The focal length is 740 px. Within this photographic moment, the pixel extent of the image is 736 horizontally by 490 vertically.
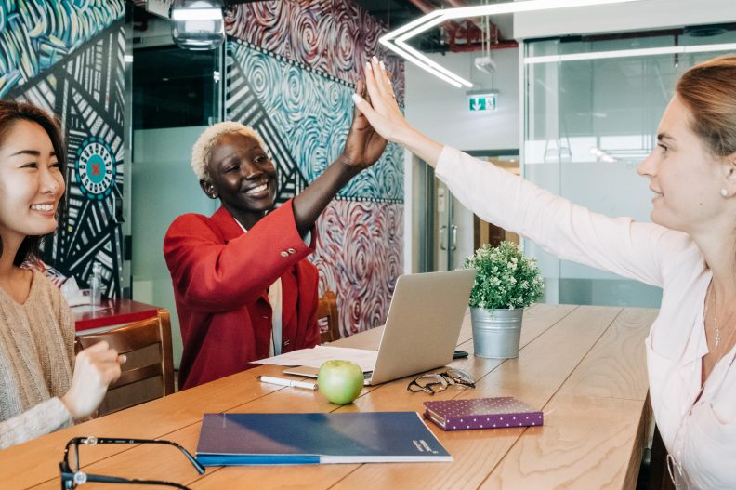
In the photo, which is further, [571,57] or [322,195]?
[571,57]

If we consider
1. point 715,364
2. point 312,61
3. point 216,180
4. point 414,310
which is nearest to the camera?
point 715,364

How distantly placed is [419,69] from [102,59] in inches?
214

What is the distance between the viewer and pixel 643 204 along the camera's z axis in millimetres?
5794

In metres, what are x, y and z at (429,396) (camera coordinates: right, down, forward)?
(0.14, 0.35, 1.72)

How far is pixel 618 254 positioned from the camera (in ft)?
6.04

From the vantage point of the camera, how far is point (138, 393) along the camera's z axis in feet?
6.86

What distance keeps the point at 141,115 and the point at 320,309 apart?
3.35 meters

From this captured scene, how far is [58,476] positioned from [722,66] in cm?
140

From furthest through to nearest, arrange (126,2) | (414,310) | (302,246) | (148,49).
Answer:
(148,49) > (126,2) > (302,246) > (414,310)

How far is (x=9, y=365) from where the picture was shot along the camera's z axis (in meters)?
1.61

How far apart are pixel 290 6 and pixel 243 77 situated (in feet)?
3.66

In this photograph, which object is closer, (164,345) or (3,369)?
(3,369)

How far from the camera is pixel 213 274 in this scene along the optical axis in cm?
222

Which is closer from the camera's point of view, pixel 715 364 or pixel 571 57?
pixel 715 364

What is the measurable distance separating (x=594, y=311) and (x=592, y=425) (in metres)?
2.24

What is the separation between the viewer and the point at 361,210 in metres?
7.71

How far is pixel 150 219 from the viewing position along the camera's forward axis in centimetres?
571

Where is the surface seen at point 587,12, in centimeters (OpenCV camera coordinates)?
(171, -181, 577)

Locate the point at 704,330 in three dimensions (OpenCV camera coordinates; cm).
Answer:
(69, 18, 153)

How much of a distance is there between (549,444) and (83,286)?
11.0 feet

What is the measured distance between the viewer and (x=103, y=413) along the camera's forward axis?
6.98 ft

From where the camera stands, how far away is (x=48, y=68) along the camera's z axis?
3.81m
